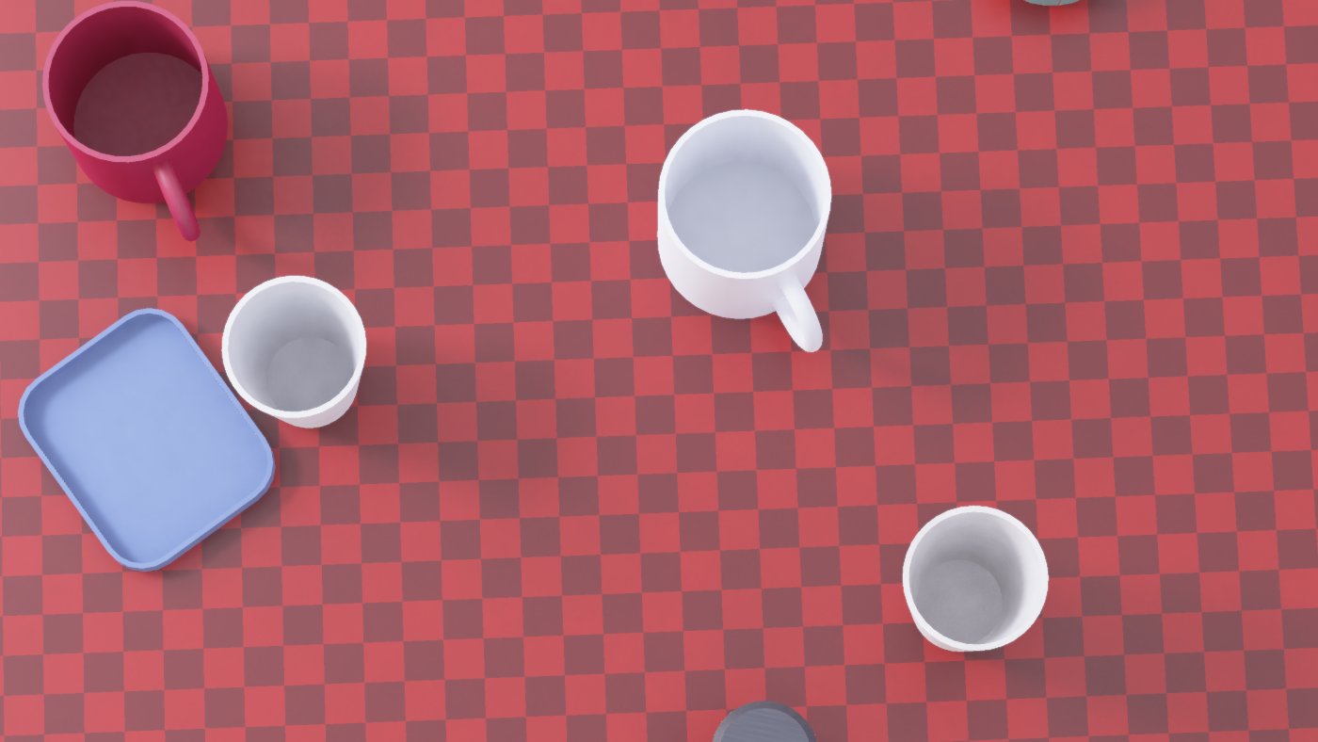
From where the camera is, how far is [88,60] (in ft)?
7.247

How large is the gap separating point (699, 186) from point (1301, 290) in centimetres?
32.5

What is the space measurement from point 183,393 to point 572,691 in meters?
0.260

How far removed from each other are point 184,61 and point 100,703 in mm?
346

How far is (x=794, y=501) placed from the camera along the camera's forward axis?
220.6 centimetres

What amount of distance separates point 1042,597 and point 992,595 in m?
0.108

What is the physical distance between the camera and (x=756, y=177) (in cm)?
223.1

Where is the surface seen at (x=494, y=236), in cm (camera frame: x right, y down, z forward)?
(-8.8, -7.2, 222.9)

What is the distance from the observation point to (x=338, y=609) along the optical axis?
2195 millimetres

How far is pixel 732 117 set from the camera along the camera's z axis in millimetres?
2128

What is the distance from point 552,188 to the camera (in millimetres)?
2234

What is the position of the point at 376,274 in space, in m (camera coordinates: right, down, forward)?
(-0.151, -0.051, 2.226)

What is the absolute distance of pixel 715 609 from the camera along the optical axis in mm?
2196

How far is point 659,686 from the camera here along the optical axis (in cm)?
218.9
